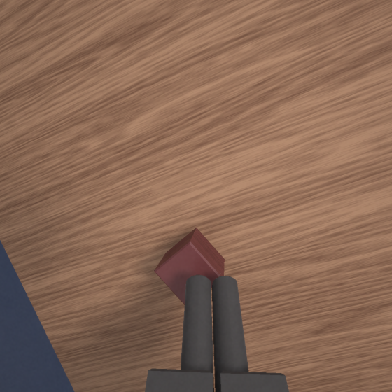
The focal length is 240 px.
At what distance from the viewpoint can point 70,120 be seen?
0.524 feet

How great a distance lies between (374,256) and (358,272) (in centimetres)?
1.4

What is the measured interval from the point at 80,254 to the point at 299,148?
0.168 m

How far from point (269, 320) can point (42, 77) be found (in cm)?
22.5

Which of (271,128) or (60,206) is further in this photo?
(60,206)

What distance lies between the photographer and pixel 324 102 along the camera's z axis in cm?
13.8

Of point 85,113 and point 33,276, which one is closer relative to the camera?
point 85,113

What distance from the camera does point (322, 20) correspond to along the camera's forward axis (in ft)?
0.430

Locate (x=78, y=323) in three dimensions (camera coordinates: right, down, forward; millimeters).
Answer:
(-92, 100, 185)

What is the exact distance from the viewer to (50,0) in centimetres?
14.9

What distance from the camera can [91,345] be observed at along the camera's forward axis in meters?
0.187

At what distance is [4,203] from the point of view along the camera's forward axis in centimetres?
17.7

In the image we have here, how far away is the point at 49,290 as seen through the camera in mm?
184

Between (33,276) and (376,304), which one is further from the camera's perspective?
(33,276)

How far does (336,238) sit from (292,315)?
0.060 metres

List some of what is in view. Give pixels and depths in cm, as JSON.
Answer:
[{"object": "block", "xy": [190, 263], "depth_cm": 13.4}]

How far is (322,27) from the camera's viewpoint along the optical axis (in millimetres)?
132

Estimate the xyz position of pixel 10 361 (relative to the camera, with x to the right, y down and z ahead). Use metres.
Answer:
(-0.946, 0.842, 1.208)
